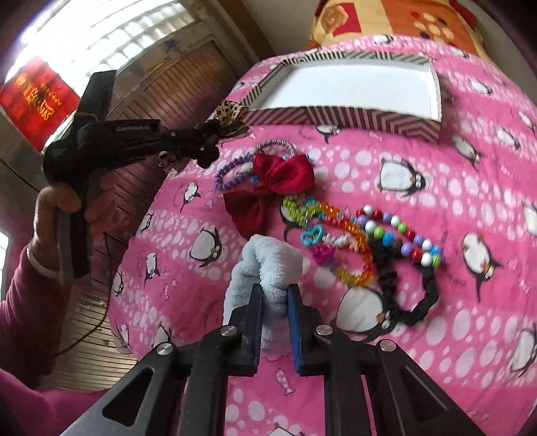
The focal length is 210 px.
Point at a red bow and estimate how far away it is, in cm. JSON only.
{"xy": [291, 176], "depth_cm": 21.2}
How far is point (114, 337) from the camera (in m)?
0.270
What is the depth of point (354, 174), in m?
0.199
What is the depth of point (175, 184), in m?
0.357
